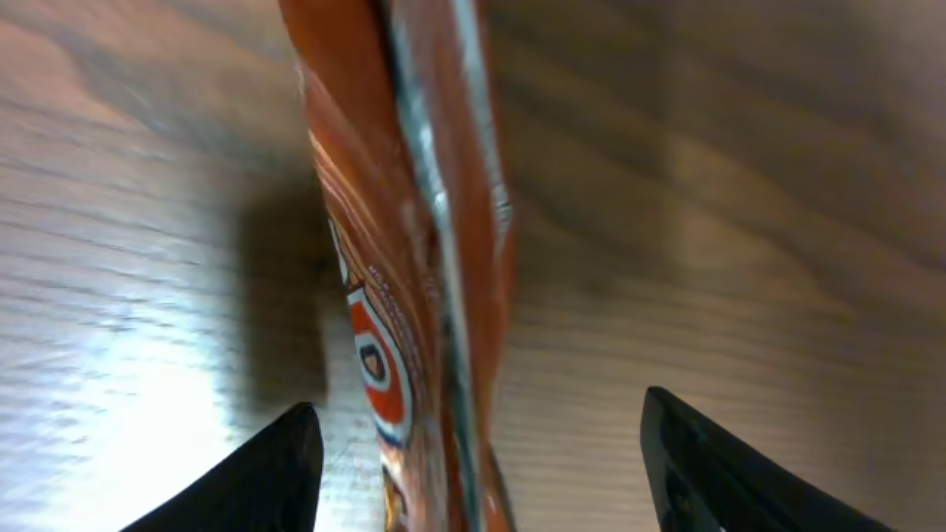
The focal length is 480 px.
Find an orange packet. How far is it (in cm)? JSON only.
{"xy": [402, 281], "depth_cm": 9.0}
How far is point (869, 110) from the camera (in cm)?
13.5
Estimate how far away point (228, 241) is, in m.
0.10
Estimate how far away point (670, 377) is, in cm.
13.2
